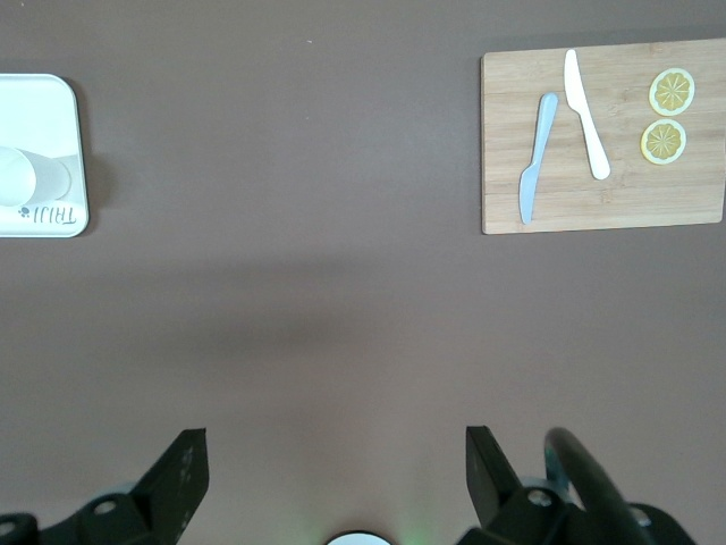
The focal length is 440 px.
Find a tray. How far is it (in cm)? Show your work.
Location: (45, 112)
Opposite edges: (44, 74), (44, 237)
Size in pixels = 237 - 74 = 163 px
Actual size: about 22.5 cm
Distance from the camera = focal length * actual size / size in pixels = 440 * 22.5 / 163 = 60.7 cm
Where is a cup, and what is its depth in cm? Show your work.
Location: (17, 176)
Opposite edges: (35, 153), (35, 202)
Size in pixels = 202 - 153 = 49 px
Actual size: about 6.6 cm
Distance from the camera = focal length * actual size / size in pixels = 440 * 6.6 / 49 = 59.3 cm
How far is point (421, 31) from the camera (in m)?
0.581
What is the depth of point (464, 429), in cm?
68.0
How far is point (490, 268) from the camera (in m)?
0.635
